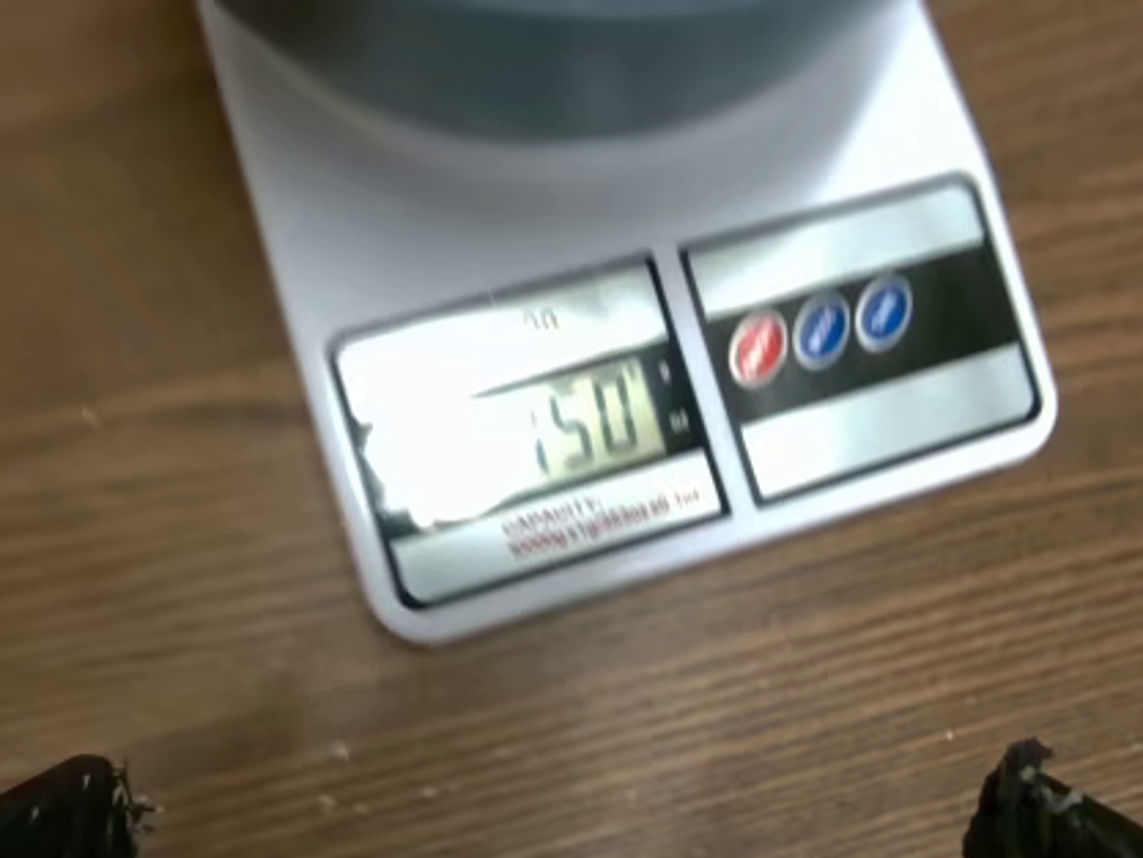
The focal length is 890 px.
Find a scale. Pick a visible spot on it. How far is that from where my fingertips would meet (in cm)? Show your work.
Where the fingertips would meet: at (559, 811), depth ≈ 9.5 cm
Scale: at (620, 360), depth ≈ 18.0 cm
Ahead = object depth - fingertip depth = 18.0 - 9.5 = 8.5 cm
Right of the fingertips ≈ 1.2 cm
Down from the fingertips ≈ -6.1 cm
Distance = √(ahead² + right² + down²) = √(8.5² + 1.2² + (-6.1)²) = 10.5 cm
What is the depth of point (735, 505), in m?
0.18
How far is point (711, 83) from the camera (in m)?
0.18
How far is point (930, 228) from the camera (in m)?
0.19
